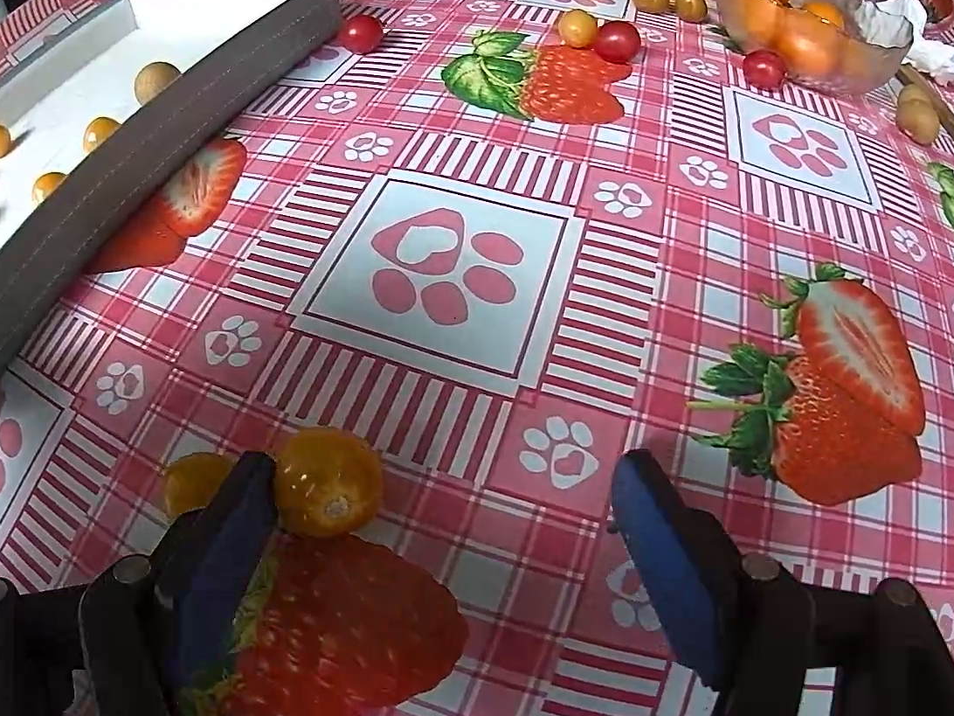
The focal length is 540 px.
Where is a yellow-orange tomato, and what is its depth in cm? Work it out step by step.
Position in the image: (328, 478)
Edge pixels: (273, 481), (383, 481)
Size in pixels = 383 − 273 = 110 px
Physical size ≈ 2.3 cm
Distance = focal length × physical size / size in pixels = 540 × 2.3 / 110 = 11.3 cm
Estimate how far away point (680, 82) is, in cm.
21.8
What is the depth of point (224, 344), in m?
0.149
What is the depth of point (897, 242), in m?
0.156
